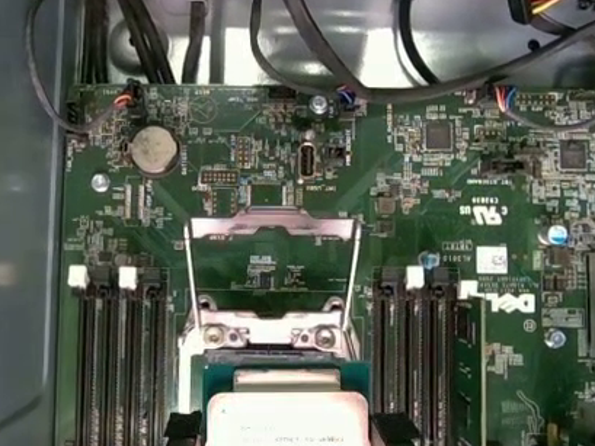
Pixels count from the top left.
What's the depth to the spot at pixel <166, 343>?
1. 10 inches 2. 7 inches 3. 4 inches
1. 10 inches

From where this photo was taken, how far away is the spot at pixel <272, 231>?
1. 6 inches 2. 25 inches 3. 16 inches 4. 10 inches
4. 10 inches

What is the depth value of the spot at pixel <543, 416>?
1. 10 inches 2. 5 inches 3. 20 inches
1. 10 inches

